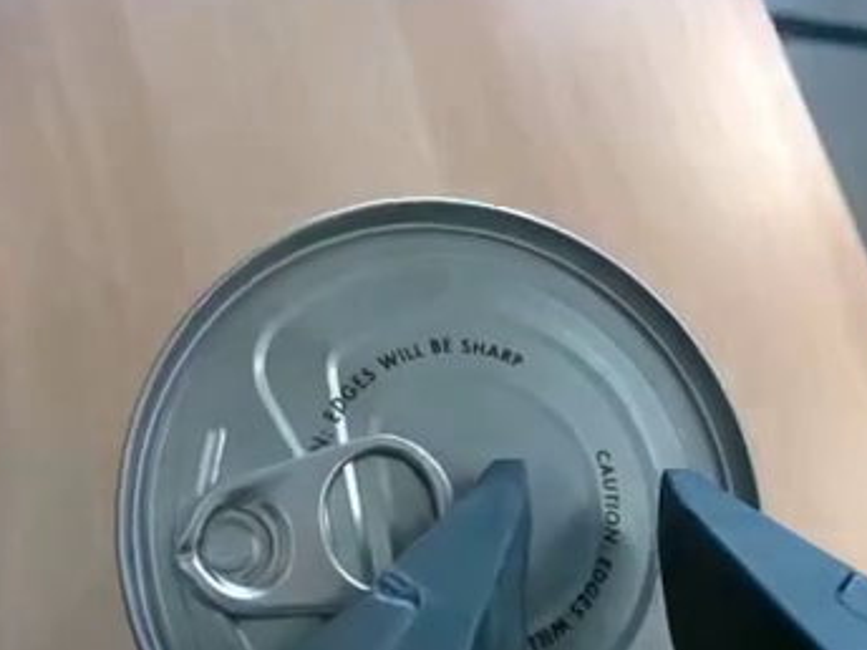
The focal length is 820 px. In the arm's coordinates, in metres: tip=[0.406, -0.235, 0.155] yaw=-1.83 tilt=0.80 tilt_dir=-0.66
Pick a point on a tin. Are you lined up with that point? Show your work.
Tin: pixel (424, 328)
Where the gripper would land if lowered straight down: (598, 523)
Offset right in the picture ≈ -0.024 m
Offset up in the picture ≈ 0.027 m
Picture right, in the arm's axes = (cos(yaw), sin(yaw)) = (cos(-1.83), sin(-1.83)) = (-0.256, -0.967)
Picture up, in the arm's axes = (-sin(yaw), cos(yaw)) = (0.967, -0.256)
Move = offset right × picture right + offset up × picture up = -0.024 × (-0.256, -0.967) + 0.027 × (0.967, -0.256) = (0.032, 0.016) m
New position = tip + move = (0.406, -0.235) + (0.032, 0.016) = (0.438, -0.219) m
Length of the move = √(0.032² + 0.016²) = 0.036 m
Lined up (within 0.02 m)? 0.036 ≥ 0.02, so no
